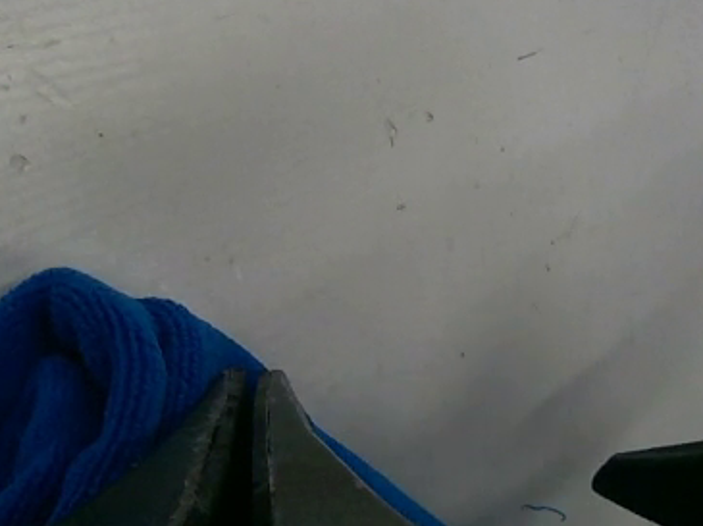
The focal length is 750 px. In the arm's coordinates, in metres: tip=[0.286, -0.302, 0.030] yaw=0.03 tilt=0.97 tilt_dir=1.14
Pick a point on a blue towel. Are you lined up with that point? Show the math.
Blue towel: pixel (78, 372)
Going straight down, the gripper lands at: (198, 367)
Error right in the picture ≈ -0.033 m
Error up in the picture ≈ 0.004 m
Picture right, in the arm's axes = (cos(yaw), sin(yaw)) = (cos(0.03), sin(0.03)) = (1.000, 0.030)
Picture up, in the arm's axes = (-sin(yaw), cos(yaw)) = (-0.030, 1.000)
Move = error right × picture right + error up × picture up = -0.033 × (1.000, 0.030) + 0.004 × (-0.030, 1.000) = (-0.033, 0.003) m
Target = tip + move = (0.286, -0.302) + (-0.033, 0.003) = (0.253, -0.299) m
Distance to move = √((-0.033)² + 0.003²) = 0.033 m
Lined up (within 0.02 m)? 0.033 ≥ 0.02, so no
